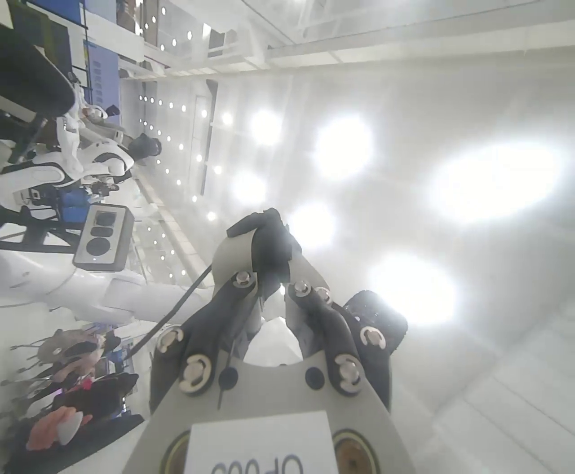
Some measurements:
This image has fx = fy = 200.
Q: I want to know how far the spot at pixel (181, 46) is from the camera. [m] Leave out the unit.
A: 5.7
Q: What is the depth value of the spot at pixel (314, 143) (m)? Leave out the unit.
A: 4.4
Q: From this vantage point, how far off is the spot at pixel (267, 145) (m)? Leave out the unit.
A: 5.0
